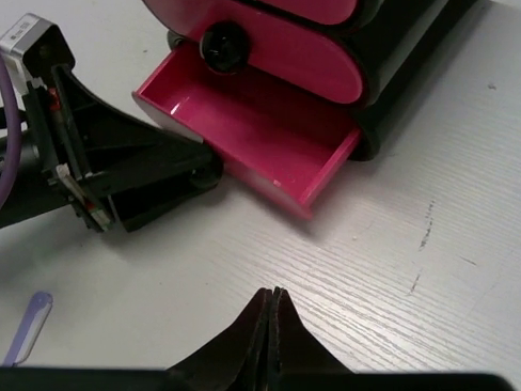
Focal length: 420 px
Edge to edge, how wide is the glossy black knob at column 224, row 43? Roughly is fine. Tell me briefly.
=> 1 inch or so.
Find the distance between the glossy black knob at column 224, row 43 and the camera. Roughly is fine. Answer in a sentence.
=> That's 10 inches.
